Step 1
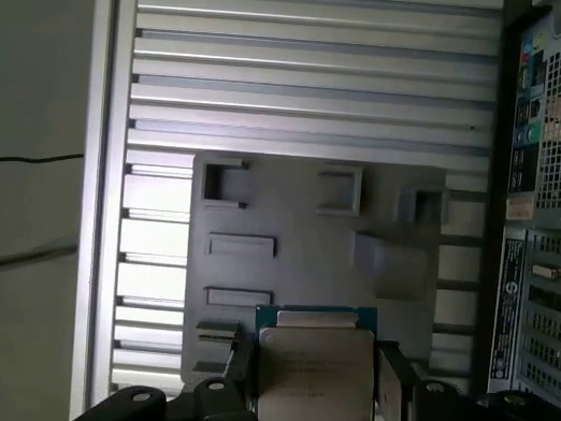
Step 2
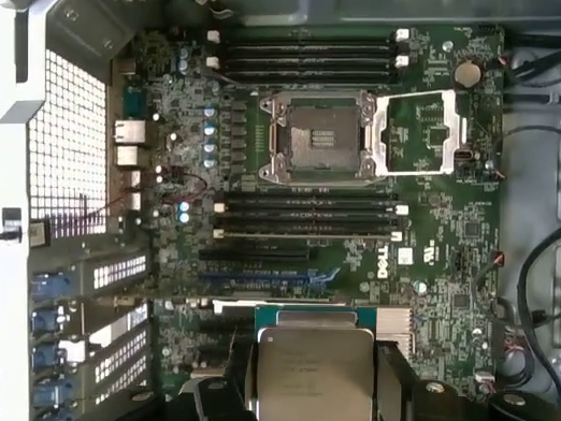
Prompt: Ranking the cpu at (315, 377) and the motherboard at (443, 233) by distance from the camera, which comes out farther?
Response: My answer is the motherboard.

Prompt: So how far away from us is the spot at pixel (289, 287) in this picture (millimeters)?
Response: It's 349 mm away.

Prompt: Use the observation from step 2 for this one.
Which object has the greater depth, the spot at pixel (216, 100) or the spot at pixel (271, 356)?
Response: The spot at pixel (216, 100).

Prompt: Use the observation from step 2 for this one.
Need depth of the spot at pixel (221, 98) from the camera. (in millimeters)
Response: Somewhere near 354 mm.

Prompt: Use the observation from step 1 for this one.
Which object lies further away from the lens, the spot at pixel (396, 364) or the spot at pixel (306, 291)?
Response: The spot at pixel (306, 291), I'd say.

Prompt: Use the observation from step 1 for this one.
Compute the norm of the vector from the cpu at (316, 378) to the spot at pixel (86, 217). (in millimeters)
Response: Roughly 296 mm.

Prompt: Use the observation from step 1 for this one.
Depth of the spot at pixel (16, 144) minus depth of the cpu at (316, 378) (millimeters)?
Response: Roughly 1078 mm.

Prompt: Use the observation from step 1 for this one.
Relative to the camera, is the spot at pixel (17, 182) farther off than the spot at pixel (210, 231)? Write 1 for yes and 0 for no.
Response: 1

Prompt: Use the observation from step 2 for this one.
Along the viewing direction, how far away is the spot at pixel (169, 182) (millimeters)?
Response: 355 mm.

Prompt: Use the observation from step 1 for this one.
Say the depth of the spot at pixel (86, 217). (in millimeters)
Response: Maybe 377 mm.

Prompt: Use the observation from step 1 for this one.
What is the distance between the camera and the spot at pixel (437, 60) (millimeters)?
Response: Estimated at 370 mm.

